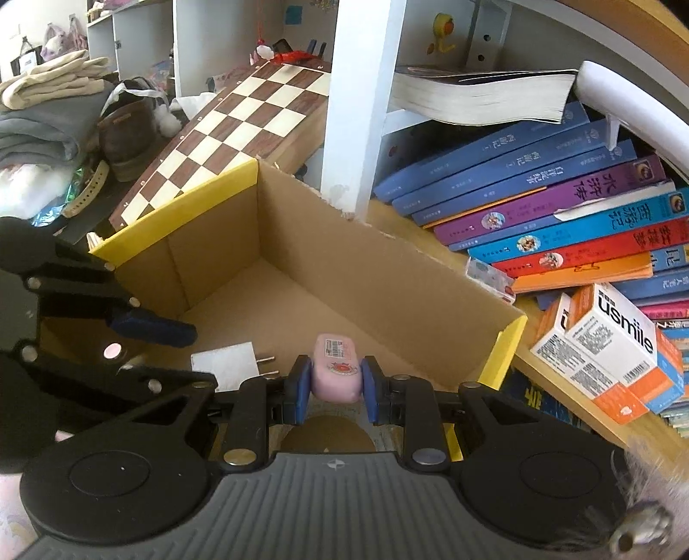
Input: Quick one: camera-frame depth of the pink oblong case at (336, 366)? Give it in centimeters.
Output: 14.3 centimetres
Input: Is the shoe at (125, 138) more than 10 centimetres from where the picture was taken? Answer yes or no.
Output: yes
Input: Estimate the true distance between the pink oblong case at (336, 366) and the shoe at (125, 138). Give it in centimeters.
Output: 34.9 centimetres
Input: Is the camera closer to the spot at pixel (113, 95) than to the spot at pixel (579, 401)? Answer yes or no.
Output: no
